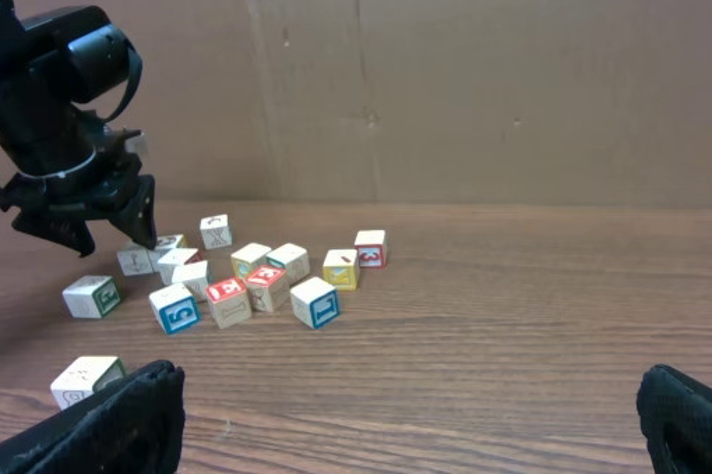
Pushing it away from the image centre, which direction does the lettered cube @ (173,306) go: right or left? -> left
A gripper heading camera-left to come level with the lettered cube @ (173,306) halts here. Which error is this, overshot or stopped short? -> stopped short
If the robot turns its camera a little to the right, does the animal cube @ (94,370) move toward the middle of the view? -> no
